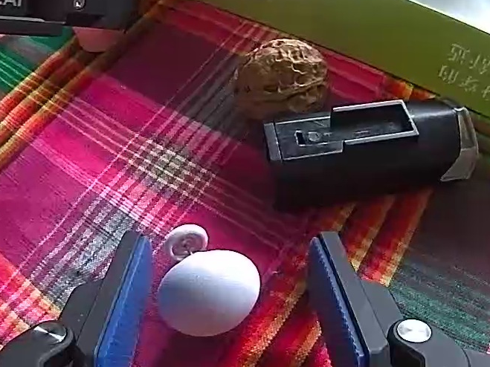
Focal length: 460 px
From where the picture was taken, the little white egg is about 10.0 cm away.
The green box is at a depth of 15.4 cm.
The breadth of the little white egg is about 2.5 cm.
